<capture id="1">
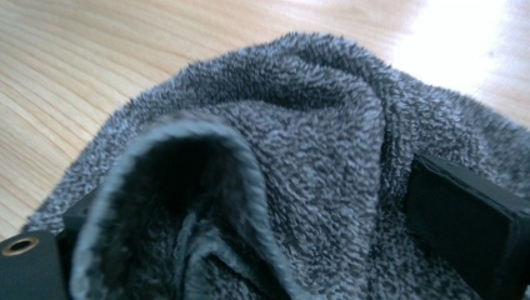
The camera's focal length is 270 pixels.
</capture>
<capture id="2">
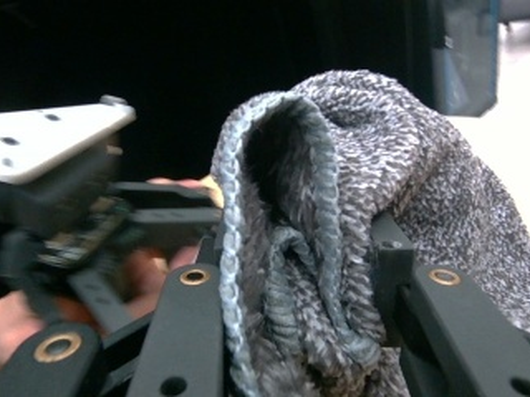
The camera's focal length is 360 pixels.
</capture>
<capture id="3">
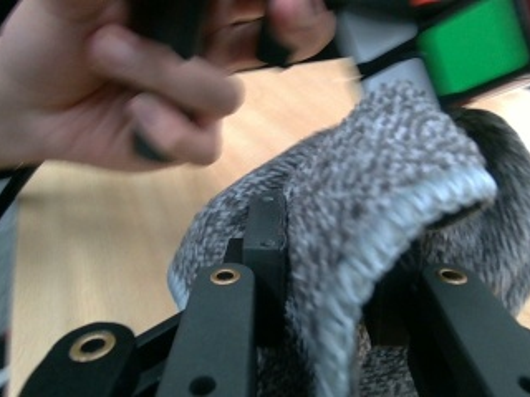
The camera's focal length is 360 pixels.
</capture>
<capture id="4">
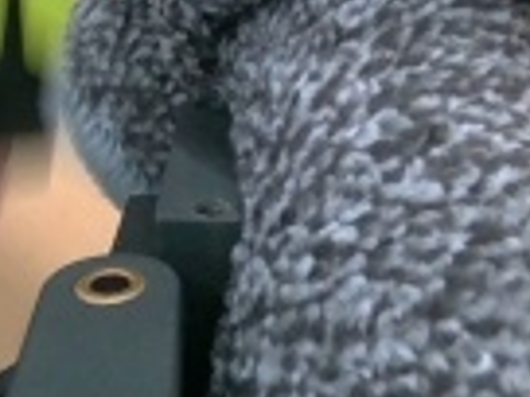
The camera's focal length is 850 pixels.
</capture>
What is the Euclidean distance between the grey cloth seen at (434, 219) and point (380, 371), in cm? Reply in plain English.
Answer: approx 1.3 centimetres
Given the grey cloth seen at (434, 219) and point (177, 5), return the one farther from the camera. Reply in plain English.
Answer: Probably point (177, 5).
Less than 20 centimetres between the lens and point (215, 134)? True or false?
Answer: True
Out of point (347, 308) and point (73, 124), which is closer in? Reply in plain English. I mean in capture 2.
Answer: Point (347, 308) is nearer.
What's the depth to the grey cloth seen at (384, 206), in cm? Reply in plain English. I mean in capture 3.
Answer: Looks like 6.0 centimetres.
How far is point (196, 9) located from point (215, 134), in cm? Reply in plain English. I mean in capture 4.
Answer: My estimate is 1.4 centimetres.
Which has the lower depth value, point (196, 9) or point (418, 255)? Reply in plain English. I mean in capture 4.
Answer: Point (418, 255) sits closer.
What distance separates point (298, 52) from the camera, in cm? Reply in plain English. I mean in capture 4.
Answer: Roughly 8.2 centimetres.
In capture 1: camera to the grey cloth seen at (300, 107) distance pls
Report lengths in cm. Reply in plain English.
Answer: 9.3 centimetres or so.
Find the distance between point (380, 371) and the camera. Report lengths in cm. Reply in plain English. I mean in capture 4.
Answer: Maybe 6.7 centimetres.
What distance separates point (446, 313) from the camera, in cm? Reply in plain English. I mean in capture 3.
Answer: Estimated at 6.0 centimetres.
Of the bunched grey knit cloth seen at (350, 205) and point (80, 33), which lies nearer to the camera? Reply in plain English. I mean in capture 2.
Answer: Pretty sure it's the bunched grey knit cloth seen at (350, 205).
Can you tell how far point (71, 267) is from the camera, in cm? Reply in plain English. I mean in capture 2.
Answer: Estimated at 16.5 centimetres.
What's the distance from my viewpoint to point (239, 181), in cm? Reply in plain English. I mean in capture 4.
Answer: Roughly 8.4 centimetres from the viewpoint.
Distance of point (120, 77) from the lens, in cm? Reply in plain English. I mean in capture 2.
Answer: It's about 92.8 centimetres away.
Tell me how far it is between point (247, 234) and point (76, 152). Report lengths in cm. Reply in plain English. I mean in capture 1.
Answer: Estimated: 9.7 centimetres.
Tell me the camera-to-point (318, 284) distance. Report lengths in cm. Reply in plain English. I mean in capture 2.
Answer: Estimated at 7.9 centimetres.
